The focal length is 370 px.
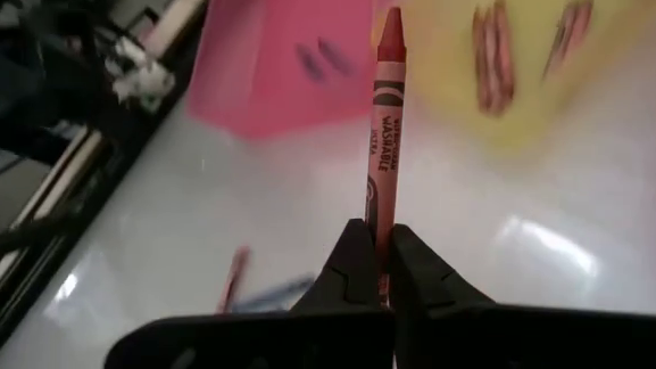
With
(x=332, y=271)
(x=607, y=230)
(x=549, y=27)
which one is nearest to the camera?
(x=332, y=271)

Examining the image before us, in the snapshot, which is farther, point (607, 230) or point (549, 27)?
point (549, 27)

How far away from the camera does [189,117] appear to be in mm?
488

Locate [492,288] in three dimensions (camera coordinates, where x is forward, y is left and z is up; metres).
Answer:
(0.239, -0.109, -0.069)

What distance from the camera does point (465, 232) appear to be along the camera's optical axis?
0.860 feet

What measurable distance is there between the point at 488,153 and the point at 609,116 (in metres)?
0.081

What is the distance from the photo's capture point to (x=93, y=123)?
42.2 cm

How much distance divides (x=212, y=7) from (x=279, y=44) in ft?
0.267

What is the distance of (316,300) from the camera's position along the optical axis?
0.063m

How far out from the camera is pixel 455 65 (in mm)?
299

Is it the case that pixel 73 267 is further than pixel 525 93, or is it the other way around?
pixel 73 267

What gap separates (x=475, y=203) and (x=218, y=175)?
0.294 m

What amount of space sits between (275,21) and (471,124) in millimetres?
283

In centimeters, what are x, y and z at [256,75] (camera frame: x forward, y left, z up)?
(43.3, 8.4, 12.8)

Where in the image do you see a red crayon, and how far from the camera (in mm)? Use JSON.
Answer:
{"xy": [385, 108], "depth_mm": 96}

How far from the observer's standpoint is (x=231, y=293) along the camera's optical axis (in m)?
0.359

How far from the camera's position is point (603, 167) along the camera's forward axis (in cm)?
23.0

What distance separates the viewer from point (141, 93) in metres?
0.455
